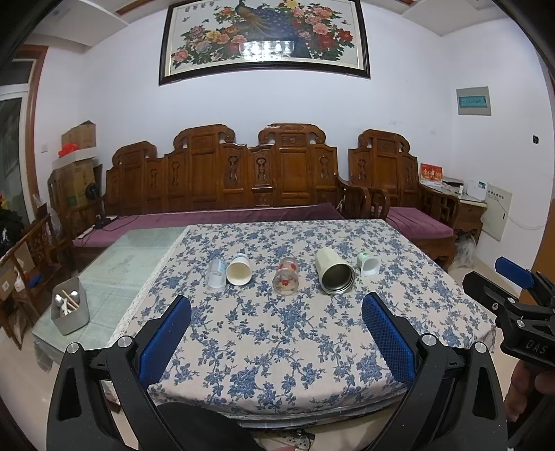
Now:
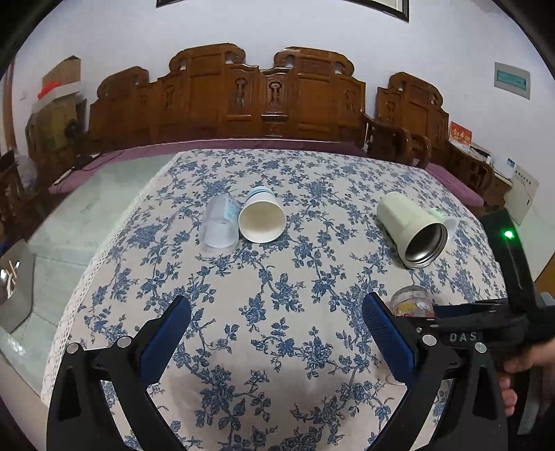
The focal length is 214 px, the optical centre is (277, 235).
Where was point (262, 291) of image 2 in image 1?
[236, 307]
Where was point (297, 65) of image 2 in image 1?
[278, 141]
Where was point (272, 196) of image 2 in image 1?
[245, 259]
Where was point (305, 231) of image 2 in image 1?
[266, 278]
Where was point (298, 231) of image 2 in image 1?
[262, 278]
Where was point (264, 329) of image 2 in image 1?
[236, 323]
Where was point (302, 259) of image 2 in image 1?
[261, 292]
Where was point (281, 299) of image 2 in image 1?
[246, 311]
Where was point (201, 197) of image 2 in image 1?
[205, 260]
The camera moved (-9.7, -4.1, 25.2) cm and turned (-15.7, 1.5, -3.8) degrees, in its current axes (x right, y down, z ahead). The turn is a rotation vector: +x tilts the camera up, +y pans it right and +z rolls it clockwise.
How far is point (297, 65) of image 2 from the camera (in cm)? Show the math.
In image 1: (278, 141)
Lens distortion: too large to triangulate
Depth by eye ≈ 102.9 cm
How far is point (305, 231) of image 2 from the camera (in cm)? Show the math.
In image 1: (266, 278)
Lens distortion: small
Without the rotation = (266, 278) rotated by (15.7, -1.5, 3.8) degrees = (260, 218)
Parallax in x = 260 - 305 = -45 px
Pixels from centre = 260 - 277 = -17 px
Depth = (focal length × move right - pixels from centre × move ahead) / parallax = (214 × (-9.7) - (-17) × 25.2) / (-45) = (-2075.8 - (-428.4)) / (-45) = -1647.4 / (-45) = 36.6 cm
